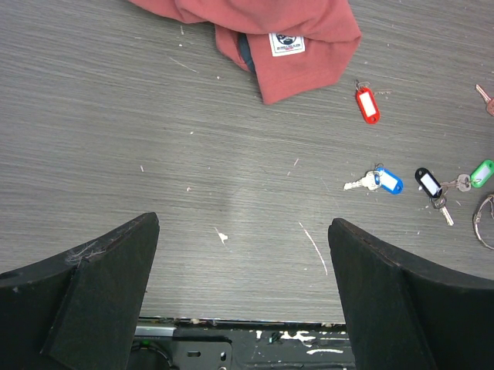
In the camera's image, would moving the red-tagged key @ x=364, y=95 straight to the right head it toward the green-tagged key @ x=479, y=176?
yes
Which is horizontally closer to the right edge of the image, the green-tagged key @ x=479, y=176 or the blue-tagged key @ x=390, y=181?
the green-tagged key
To push the blue-tagged key @ x=390, y=181 aside, should the gripper travel along the right or left part of the frame?
right
